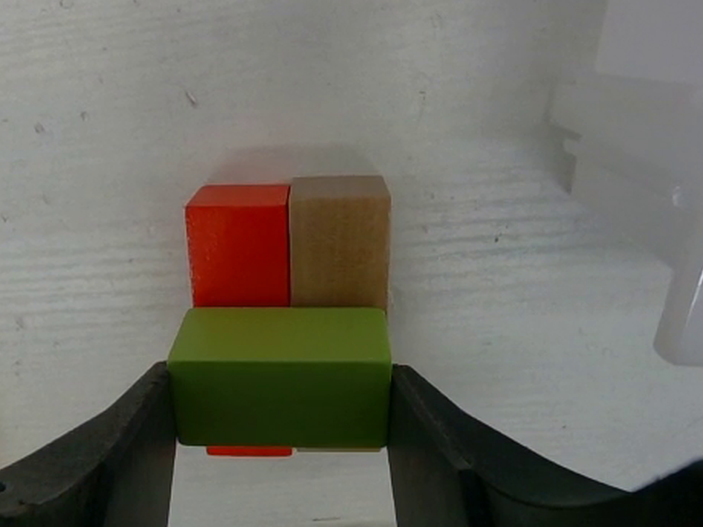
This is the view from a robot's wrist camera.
Is the straight-line distance between the gripper's fingertips and the red block at (x=239, y=245) at most 0.02 m? (yes/no)
no
Does the red block at (x=239, y=245) need to move down or up in the image so that it reaches the green bar at (x=280, y=376)?
down
When the green bar at (x=280, y=376) is moved to the brown block at (x=340, y=242), is the motion up or down in the image?
up
Which way — left or right — should the gripper slide to avoid the brown block at (x=340, y=242)?
left
